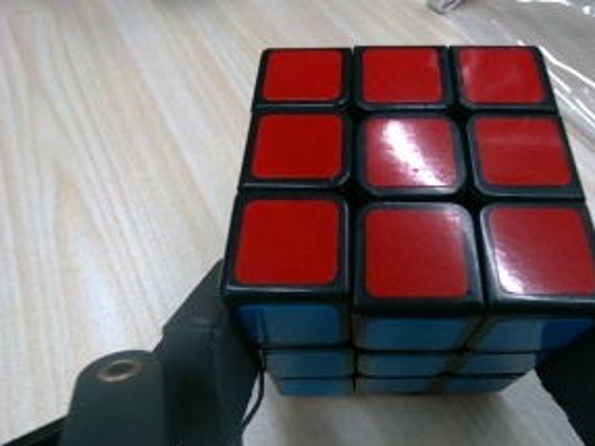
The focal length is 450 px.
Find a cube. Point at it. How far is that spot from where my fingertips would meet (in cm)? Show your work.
Where the fingertips would meet: at (392, 276), depth ≈ 11.2 cm
Cube: at (417, 311), depth ≈ 6.3 cm
Forward = object depth - fingertip depth = 6.3 - 11.2 = -4.9 cm
Right of the fingertips ≈ 0.0 cm
Down from the fingertips ≈ 0.2 cm
Straight-line distance = √(forward² + right² + down²) = √((-4.9)² + 0.0² + 0.2²) = 4.9 cm
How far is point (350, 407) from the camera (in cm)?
11.4
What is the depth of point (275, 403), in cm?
11.4
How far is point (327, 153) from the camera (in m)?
0.077
